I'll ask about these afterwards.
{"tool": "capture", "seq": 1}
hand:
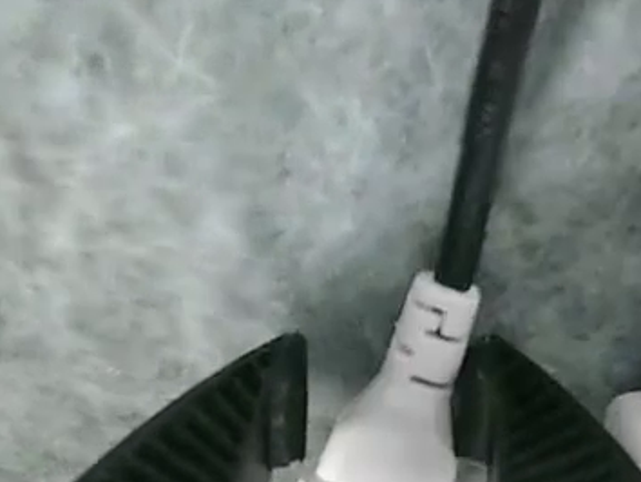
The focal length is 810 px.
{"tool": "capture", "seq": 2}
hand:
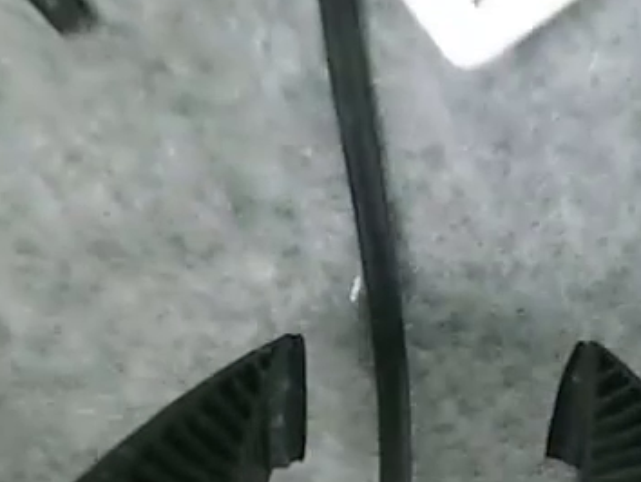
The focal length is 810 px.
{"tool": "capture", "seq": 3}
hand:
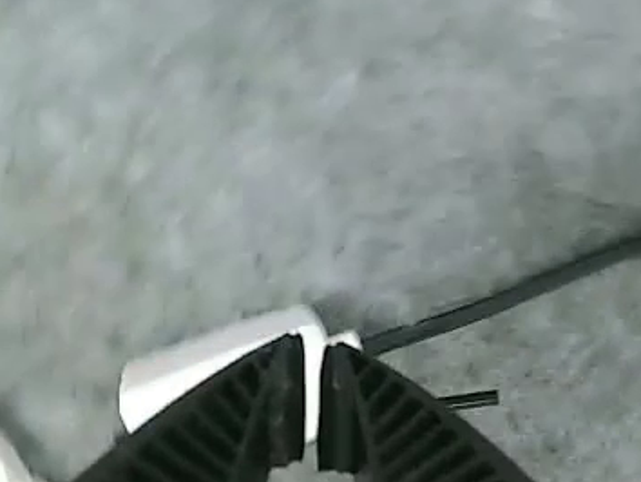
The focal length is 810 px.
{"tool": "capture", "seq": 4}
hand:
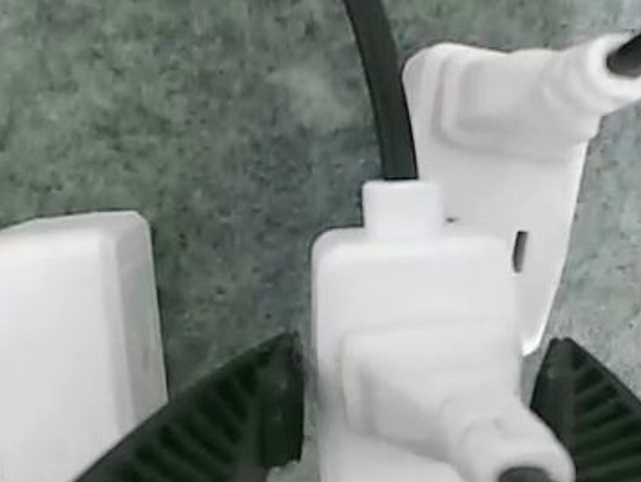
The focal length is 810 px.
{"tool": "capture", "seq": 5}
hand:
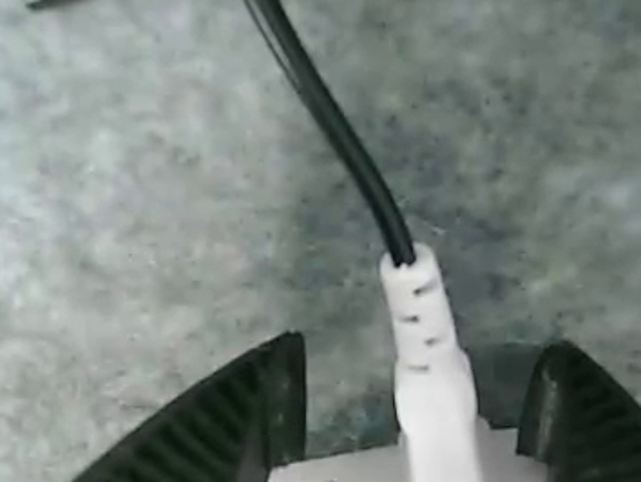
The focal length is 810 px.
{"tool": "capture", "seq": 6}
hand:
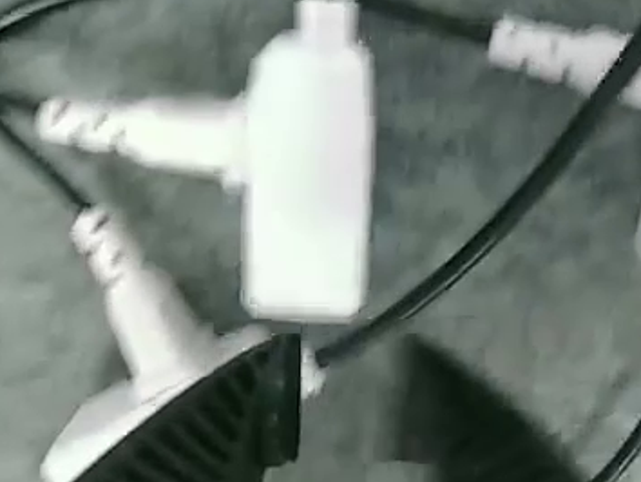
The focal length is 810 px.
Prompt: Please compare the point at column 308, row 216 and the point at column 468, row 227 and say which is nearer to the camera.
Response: the point at column 308, row 216

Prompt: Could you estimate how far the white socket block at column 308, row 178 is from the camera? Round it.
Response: around 5 in

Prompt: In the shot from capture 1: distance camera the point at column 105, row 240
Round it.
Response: around 5 in

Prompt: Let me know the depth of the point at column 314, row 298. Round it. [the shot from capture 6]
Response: around 6 in

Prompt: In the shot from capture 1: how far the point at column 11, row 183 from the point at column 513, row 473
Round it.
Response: around 3 in

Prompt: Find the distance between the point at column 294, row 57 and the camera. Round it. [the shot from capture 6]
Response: around 5 in

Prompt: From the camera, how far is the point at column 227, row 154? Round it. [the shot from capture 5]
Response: around 4 in

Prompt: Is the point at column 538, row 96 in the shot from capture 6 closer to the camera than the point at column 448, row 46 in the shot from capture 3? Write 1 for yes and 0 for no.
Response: 1

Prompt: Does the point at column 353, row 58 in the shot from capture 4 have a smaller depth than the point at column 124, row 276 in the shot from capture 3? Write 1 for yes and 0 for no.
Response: 1

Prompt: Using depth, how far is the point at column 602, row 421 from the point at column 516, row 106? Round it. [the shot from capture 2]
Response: around 2 in

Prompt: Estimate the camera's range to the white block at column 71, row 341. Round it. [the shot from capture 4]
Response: around 5 in

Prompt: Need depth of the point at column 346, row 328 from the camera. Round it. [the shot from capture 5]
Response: around 5 in

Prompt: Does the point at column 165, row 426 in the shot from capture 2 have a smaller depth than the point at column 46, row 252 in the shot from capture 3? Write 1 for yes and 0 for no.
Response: 1

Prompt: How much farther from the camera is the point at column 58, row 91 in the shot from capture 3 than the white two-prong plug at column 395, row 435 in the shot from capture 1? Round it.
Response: 3 in

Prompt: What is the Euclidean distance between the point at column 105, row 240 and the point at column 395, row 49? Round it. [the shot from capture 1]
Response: around 2 in

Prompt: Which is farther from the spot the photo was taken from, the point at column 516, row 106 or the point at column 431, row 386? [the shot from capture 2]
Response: the point at column 431, row 386

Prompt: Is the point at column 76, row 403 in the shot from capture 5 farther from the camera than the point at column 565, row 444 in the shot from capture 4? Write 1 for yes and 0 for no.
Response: 1

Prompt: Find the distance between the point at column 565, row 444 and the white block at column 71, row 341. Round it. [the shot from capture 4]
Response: around 3 in

